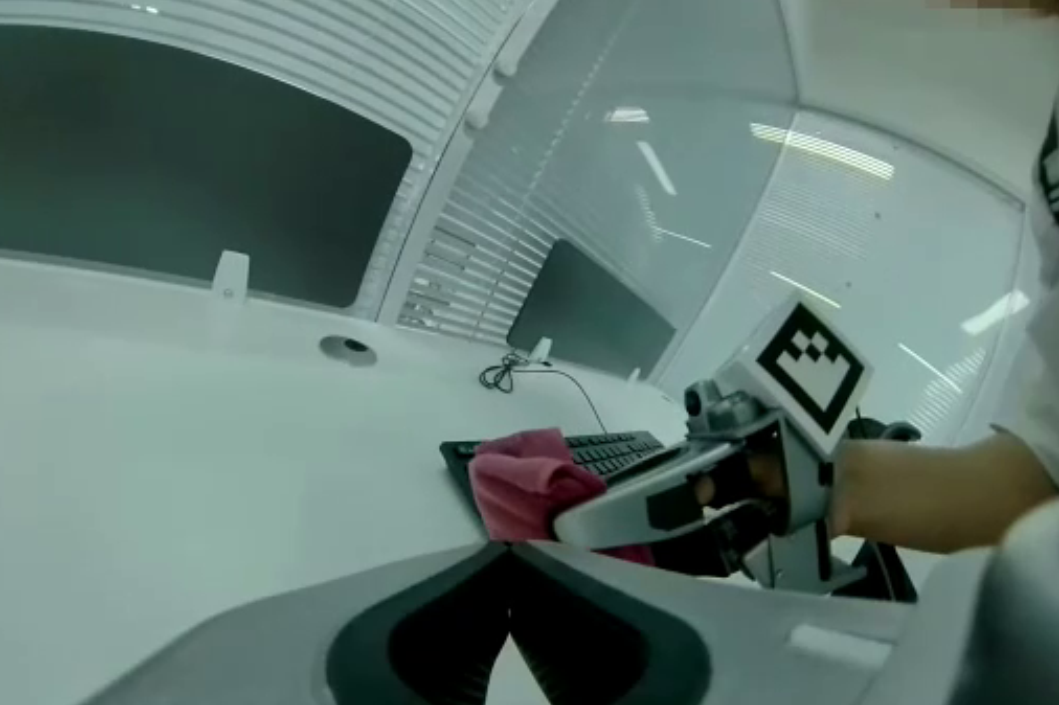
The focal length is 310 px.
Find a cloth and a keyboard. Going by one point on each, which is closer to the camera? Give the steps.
Cloth: at (528, 486), depth ≈ 15.5 cm
Keyboard: at (610, 457), depth ≈ 37.2 cm
Comparison: 15.5 < 37.2
Closer to the camera: cloth
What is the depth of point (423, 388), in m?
0.357
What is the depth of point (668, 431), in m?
0.714
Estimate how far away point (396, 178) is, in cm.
34.2
